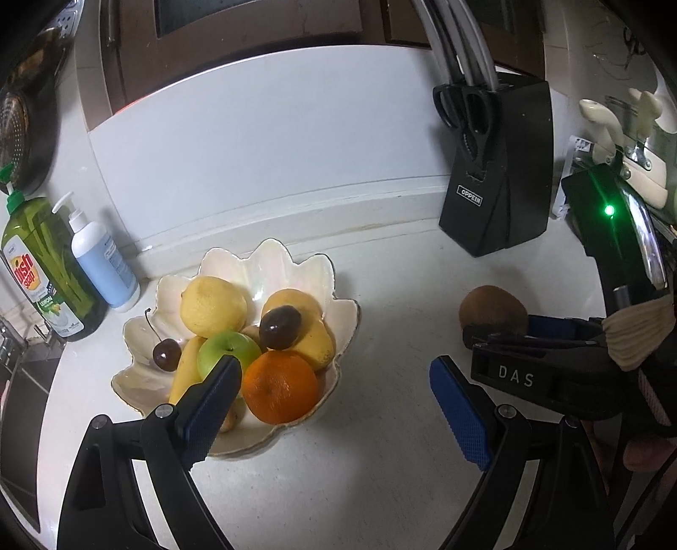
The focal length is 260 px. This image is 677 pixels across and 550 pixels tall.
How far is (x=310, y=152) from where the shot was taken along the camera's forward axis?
281mm

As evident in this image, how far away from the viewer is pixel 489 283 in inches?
10.05

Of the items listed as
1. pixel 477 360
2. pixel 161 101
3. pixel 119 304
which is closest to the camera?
pixel 477 360

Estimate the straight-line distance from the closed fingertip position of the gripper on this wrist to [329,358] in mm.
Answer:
41

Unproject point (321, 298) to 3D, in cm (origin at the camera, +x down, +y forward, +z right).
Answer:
(0.8, 20.1, -1.0)

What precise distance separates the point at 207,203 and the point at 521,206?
39.4cm

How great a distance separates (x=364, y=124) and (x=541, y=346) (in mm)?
289

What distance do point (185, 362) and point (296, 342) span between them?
95 millimetres

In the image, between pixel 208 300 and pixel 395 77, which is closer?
pixel 208 300

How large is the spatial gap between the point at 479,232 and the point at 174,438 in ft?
1.054

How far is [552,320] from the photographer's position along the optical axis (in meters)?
0.150

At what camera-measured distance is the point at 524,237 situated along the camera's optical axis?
289 millimetres

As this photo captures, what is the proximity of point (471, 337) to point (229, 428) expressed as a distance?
0.609 ft

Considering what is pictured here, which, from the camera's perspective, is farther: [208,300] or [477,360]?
[208,300]

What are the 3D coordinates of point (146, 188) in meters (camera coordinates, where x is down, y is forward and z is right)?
(-0.128, 0.255, -0.245)

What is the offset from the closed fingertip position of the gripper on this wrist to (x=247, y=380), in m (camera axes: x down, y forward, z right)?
(0.021, 0.014, -0.053)

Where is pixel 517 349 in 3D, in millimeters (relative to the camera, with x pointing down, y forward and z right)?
(30, 102, 89)

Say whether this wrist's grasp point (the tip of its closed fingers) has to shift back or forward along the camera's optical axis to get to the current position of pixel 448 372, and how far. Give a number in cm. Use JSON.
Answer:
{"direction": "back", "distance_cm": 3.7}

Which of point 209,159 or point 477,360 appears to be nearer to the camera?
point 477,360

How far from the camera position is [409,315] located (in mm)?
237

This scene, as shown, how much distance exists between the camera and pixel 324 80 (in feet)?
0.725

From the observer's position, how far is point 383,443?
0.515 feet

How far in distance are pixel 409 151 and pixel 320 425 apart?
0.326 metres

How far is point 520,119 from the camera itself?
0.541 ft

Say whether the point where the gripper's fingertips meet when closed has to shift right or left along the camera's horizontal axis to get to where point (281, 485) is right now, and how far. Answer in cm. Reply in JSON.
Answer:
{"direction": "left", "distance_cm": 3.7}

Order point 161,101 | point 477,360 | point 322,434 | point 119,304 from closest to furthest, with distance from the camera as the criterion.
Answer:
point 477,360 → point 322,434 → point 161,101 → point 119,304

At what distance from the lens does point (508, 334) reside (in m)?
0.130
